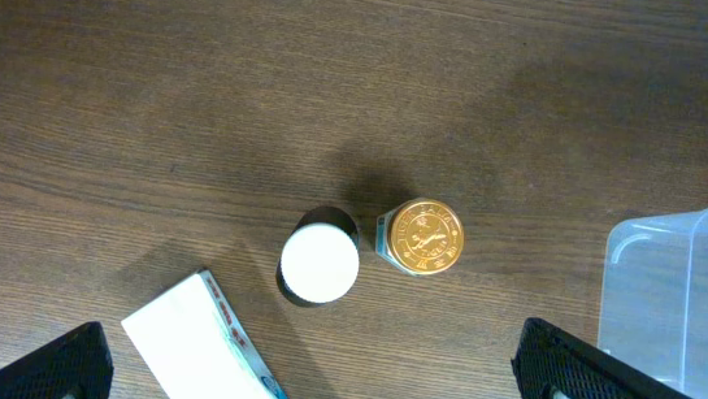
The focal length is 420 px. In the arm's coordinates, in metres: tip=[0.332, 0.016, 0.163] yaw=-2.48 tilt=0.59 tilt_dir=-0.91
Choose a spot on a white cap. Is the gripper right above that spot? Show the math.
White cap: at (320, 254)
Going straight down, the gripper lands at: (314, 305)
Error right in the picture ≈ 0.002 m
Error up in the picture ≈ 0.020 m
Picture right, in the arm's axes = (cos(yaw), sin(yaw)) = (cos(-2.48), sin(-2.48)) = (-0.789, -0.614)
Picture up, in the arm's axes = (-sin(yaw), cos(yaw)) = (0.614, -0.789)
Move = error right × picture right + error up × picture up = 0.002 × (-0.789, -0.614) + 0.020 × (0.614, -0.789) = (0.011, -0.017) m
New position = tip + move = (0.332, 0.016) + (0.011, -0.017) = (0.343, -0.001) m
Distance to move = √(0.011² + (-0.017)²) = 0.02025 m
Lined up (within 0.02 m)? 0.02025 ≥ 0.02, so no
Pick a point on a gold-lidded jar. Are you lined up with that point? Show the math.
Gold-lidded jar: at (421, 238)
Going straight down, the gripper lands at: (314, 305)
Error right in the picture ≈ 0.055 m
Error up in the picture ≈ 0.028 m
Picture right, in the arm's axes = (cos(yaw), sin(yaw)) = (cos(-2.48), sin(-2.48)) = (-0.789, -0.614)
Picture up, in the arm's axes = (-sin(yaw), cos(yaw)) = (0.614, -0.789)
Move = error right × picture right + error up × picture up = 0.055 × (-0.789, -0.614) + 0.028 × (0.614, -0.789) = (-0.026, -0.056) m
New position = tip + move = (0.332, 0.016) + (-0.026, -0.056) = (0.306, -0.040) m
Distance to move = √((-0.026)² + (-0.056)²) = 0.062 m
Lined up (within 0.02 m)? 0.062 ≥ 0.02, so no
